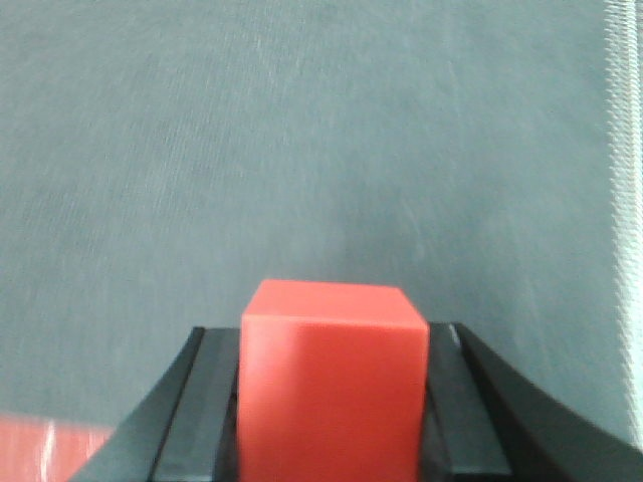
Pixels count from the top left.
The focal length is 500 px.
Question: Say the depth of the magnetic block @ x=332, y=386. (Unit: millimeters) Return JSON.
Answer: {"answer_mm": 89}

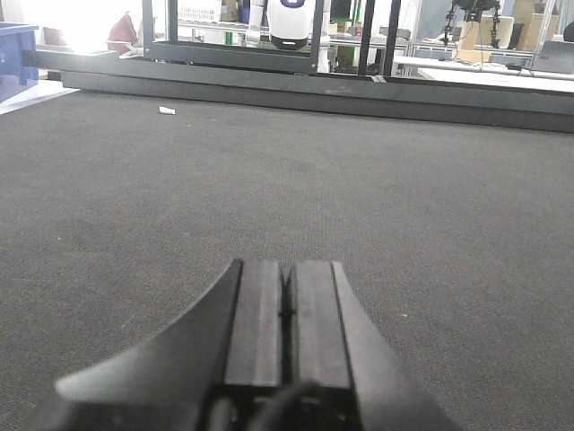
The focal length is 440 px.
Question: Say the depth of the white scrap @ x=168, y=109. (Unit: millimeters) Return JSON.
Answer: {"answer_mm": 910}

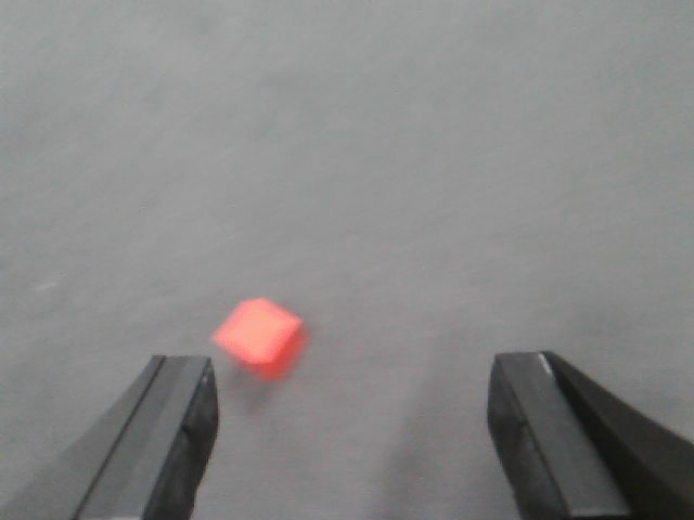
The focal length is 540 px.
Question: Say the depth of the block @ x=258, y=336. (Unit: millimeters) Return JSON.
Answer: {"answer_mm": 341}

